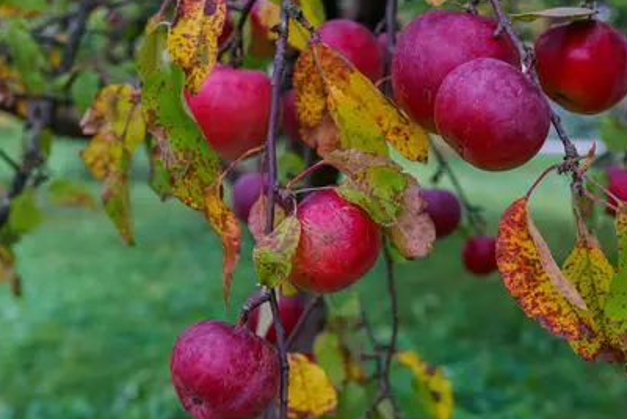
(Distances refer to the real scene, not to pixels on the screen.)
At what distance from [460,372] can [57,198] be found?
2.27m

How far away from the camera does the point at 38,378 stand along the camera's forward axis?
381 centimetres

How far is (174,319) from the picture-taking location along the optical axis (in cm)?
473

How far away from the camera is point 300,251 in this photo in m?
0.61

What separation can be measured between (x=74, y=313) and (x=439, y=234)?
4052mm

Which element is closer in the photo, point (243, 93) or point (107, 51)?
point (243, 93)

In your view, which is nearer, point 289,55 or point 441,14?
point 441,14

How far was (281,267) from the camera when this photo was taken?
539 mm

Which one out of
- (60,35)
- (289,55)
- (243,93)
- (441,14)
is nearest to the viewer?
(441,14)

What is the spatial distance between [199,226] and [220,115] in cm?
699

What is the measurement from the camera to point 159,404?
128 inches

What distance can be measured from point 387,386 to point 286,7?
0.52m

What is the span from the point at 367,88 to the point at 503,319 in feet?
13.2

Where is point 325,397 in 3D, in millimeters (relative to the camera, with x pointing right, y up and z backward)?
(12, -187, -860)

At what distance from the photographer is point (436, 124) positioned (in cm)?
60

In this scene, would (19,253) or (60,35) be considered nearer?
(60,35)

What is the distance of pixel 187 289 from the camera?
5.36 meters

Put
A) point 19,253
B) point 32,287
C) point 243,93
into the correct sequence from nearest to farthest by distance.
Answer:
point 243,93, point 32,287, point 19,253

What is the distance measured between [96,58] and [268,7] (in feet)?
3.19

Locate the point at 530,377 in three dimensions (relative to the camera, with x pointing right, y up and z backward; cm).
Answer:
(87, -68, -342)

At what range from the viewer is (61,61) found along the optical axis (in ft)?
5.57

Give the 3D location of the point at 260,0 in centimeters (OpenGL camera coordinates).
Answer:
(-6, 22, -93)

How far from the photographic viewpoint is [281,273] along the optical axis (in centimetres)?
54
